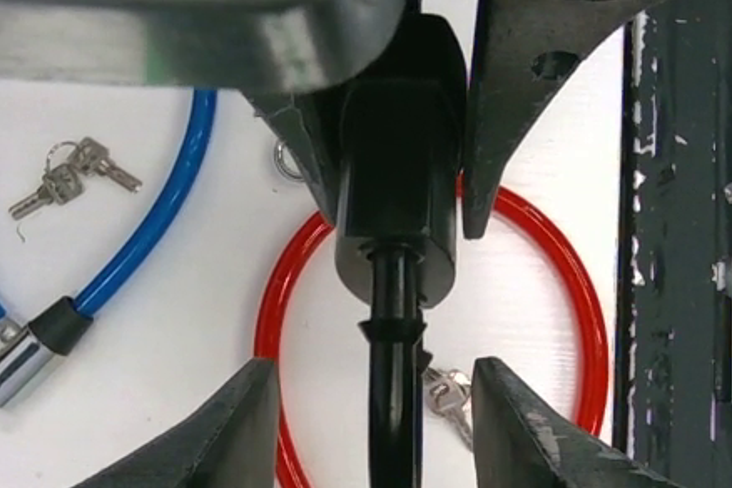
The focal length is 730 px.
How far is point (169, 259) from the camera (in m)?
0.367
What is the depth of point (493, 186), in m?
0.164
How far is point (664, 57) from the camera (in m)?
0.359
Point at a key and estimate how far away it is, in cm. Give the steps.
Position in the image: (62, 184)
Endpoints: (10, 209), (79, 175)
Size in pixels = sqrt((79 - 10)^2 + (209 - 175)^2) = 77 px
Physical size ≈ 4.0 cm
Depth = focal length * physical size / size in pixels = 730 * 4.0 / 77 = 37.9 cm
